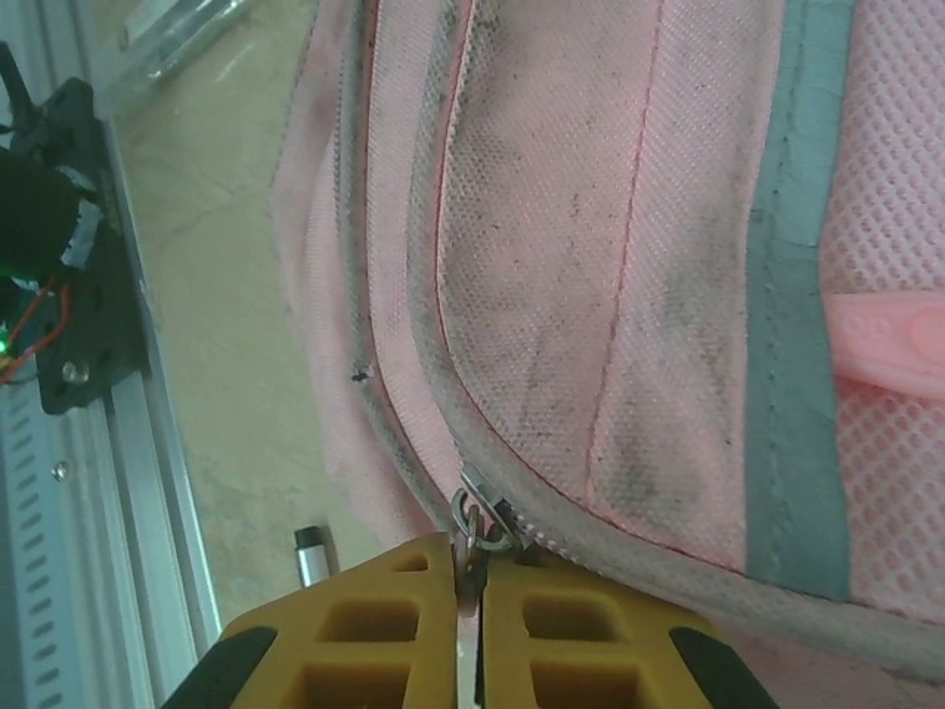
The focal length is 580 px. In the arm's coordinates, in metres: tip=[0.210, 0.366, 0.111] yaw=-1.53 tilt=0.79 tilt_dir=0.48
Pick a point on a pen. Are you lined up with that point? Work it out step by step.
Pen: at (315, 556)
Where the gripper would land if lowered vertically: (596, 525)
Error right in the image ~ -0.105 m
Error up in the image ~ -0.015 m
Image right, in the arm's axes = (cos(yaw), sin(yaw)) = (cos(-1.53), sin(-1.53)) = (0.041, -0.999)
Image up, in the arm's axes = (-sin(yaw), cos(yaw)) = (0.999, 0.041)
Move = error right * image right + error up * image up = -0.105 * (0.041, -0.999) + (-0.015) * (0.999, 0.041) = (-0.019, 0.104) m
Goal = tip + move = (0.210, 0.366) + (-0.019, 0.104) = (0.191, 0.470) m
Length of the move = sqrt((-0.019)**2 + 0.104**2) = 0.106 m
Lined up (within 0.02 m)? 0.106 >= 0.02, so no
